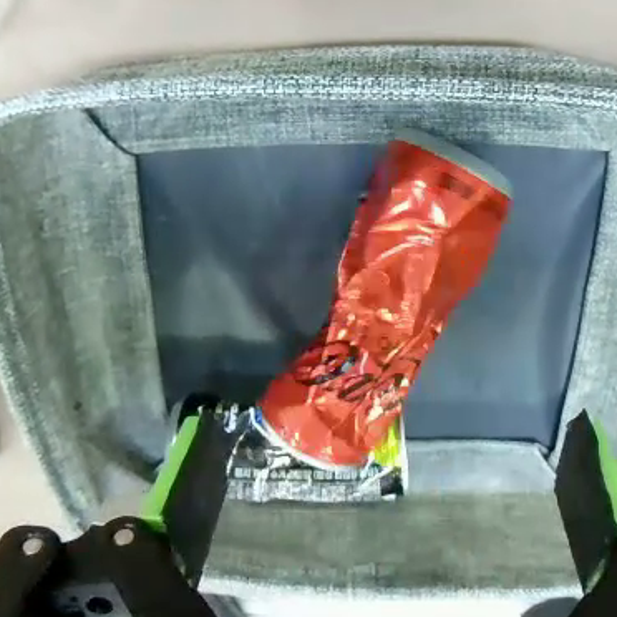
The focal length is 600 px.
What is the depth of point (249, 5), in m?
0.226
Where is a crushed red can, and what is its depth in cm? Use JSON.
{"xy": [430, 216], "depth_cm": 21.1}
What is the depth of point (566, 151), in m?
0.241
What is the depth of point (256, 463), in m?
0.261
